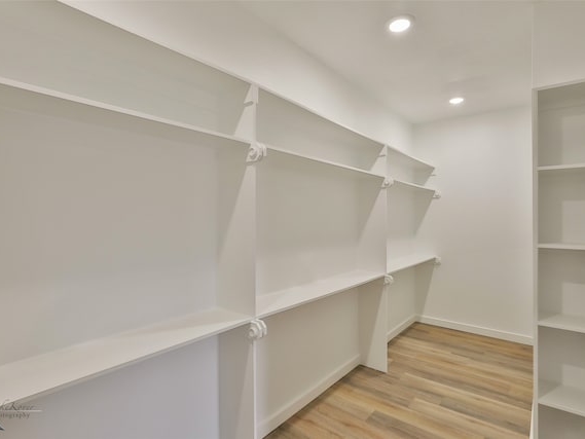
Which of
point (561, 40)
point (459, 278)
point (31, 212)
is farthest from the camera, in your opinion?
point (459, 278)

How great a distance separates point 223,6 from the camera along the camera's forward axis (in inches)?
67.3

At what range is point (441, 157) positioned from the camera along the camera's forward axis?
392 cm

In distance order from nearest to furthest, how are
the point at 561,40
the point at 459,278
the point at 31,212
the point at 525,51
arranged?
the point at 31,212, the point at 561,40, the point at 525,51, the point at 459,278

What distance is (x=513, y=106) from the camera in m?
3.47

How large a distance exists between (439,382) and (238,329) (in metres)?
1.98

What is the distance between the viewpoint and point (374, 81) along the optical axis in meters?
2.82

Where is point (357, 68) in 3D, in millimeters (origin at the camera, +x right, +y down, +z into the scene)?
(533, -1252, 2566)

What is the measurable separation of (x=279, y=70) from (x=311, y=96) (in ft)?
1.19

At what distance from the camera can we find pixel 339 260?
103 inches

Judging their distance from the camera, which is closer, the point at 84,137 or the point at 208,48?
the point at 84,137

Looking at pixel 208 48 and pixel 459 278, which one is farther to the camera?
pixel 459 278

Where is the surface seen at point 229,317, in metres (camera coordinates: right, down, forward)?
(-0.31, 0.48, 1.51)

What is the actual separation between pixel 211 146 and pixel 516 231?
3.50 m

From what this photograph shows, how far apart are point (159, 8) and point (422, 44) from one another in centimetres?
177

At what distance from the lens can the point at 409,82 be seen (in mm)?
2850

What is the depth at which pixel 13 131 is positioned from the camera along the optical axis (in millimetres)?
1023

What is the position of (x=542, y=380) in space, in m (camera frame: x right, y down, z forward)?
(1.43, 0.93, 1.81)

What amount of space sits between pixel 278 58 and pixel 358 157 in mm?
1147

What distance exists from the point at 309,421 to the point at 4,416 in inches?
66.1

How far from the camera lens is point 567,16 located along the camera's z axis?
1.77 meters

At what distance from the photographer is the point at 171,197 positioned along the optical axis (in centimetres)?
146

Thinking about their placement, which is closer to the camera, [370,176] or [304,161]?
[304,161]
